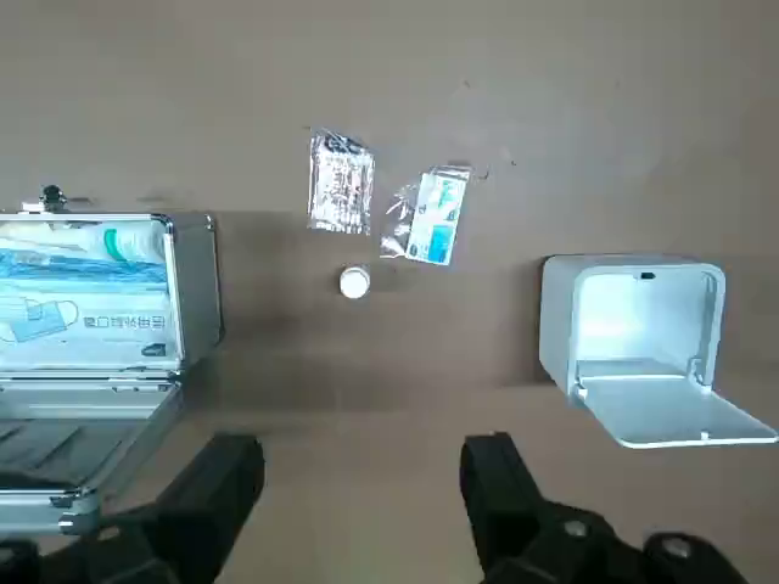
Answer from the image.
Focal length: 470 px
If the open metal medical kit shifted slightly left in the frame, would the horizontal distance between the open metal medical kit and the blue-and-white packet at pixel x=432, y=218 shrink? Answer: No.
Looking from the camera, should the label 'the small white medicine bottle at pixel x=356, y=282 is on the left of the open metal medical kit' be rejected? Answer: Yes.
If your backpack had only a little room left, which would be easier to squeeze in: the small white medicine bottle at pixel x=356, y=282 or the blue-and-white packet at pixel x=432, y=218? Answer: The small white medicine bottle.
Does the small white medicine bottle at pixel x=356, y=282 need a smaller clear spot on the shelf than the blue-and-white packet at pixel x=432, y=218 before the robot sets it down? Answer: Yes.
